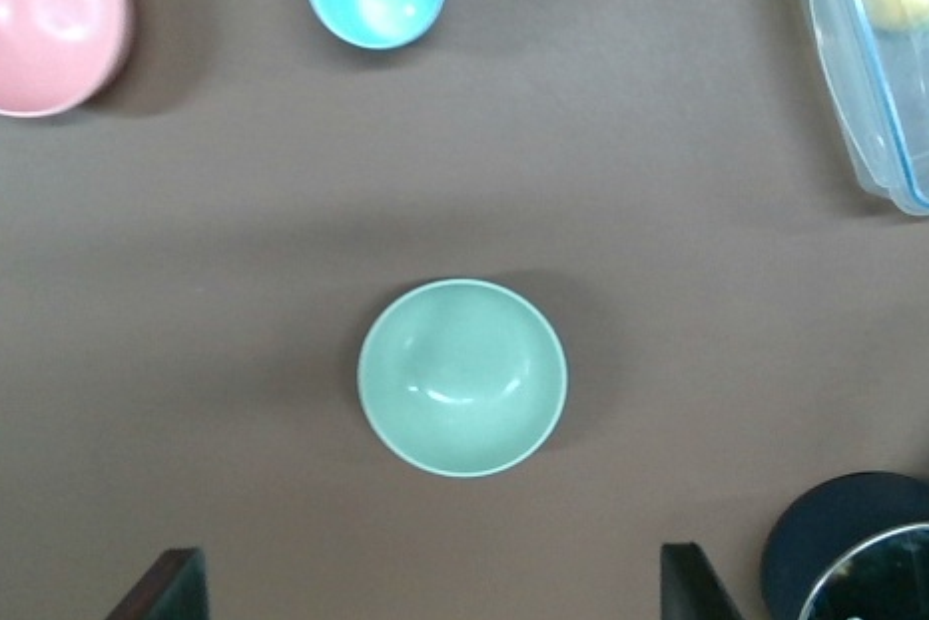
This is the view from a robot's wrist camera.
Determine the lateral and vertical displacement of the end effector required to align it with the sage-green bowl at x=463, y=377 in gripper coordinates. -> 0.3 centimeters to the left, 6.0 centimeters down
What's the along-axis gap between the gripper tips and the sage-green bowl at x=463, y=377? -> 38.7 centimeters
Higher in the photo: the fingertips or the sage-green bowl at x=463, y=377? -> the sage-green bowl at x=463, y=377
